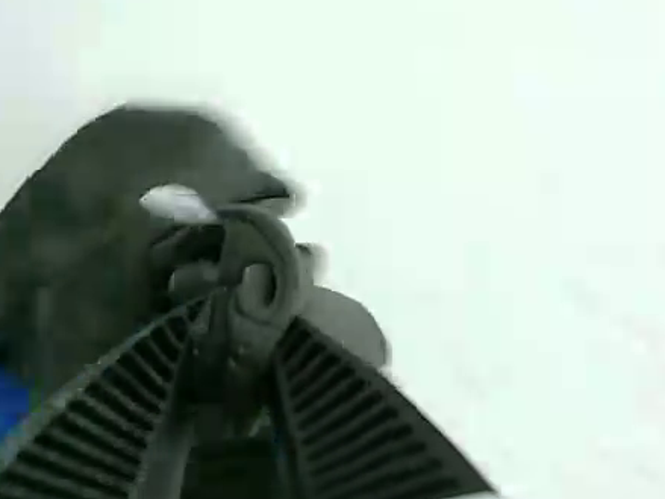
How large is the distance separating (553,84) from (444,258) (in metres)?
0.09

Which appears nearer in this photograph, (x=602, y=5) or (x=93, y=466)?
(x=93, y=466)

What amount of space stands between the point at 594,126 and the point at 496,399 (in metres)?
0.12

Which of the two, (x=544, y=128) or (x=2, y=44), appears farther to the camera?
(x=2, y=44)

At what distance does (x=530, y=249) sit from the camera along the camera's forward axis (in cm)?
30.4

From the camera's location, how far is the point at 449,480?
86 mm

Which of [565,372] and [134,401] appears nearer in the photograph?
[134,401]

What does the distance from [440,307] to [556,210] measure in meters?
0.07

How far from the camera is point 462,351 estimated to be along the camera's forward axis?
0.31 m

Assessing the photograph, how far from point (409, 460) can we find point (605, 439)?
234 mm

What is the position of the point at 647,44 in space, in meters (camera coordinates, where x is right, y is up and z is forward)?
(0.132, 0.086, 0.299)

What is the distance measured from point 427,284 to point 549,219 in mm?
58

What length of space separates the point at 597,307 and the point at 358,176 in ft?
0.38

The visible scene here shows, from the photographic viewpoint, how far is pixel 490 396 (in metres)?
0.30

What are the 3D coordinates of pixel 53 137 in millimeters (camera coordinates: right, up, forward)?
(-154, 62, 365)

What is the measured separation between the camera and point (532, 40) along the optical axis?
30.9 cm

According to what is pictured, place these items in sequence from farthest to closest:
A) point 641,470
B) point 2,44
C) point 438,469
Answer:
1. point 2,44
2. point 641,470
3. point 438,469

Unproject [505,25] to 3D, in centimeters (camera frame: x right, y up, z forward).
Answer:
(7.7, 10.1, 31.2)

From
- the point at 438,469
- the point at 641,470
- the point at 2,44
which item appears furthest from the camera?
the point at 2,44

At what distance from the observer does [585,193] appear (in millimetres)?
301

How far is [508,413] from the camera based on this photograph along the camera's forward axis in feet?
0.99

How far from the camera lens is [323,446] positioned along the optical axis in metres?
0.09

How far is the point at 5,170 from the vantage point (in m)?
0.37
